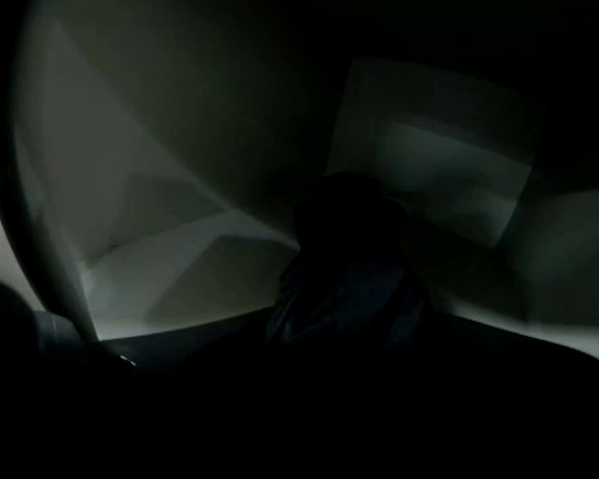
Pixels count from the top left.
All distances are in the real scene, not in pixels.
How far apart, point to point, are the spot at pixel (285,96) and the spot at pixel (438,184)?
Approximately 24.4 cm.

What's the depth of the spot at pixel (450,171) in this frame?
Approximately 22.4 cm.

i need the depth for the spot at pixel (438,184)
Approximately 24.2 cm.

What depth does the camera see the spot at pixel (491,150) at?
Approximately 17.7 cm.

am i right that the spot at pixel (403,99) is further from camera than the spot at pixel (250,103)
Answer yes or no.
Yes.

From the camera, how far is the spot at pixel (285,96)?
Approximately 21.1 cm.

Is the spot at pixel (441,110) out past 39 cm from the camera? Answer yes or no.
No.

Distance between the spot at pixel (491,150) and the spot at pixel (441,110) please
Approximately 9.1 cm.

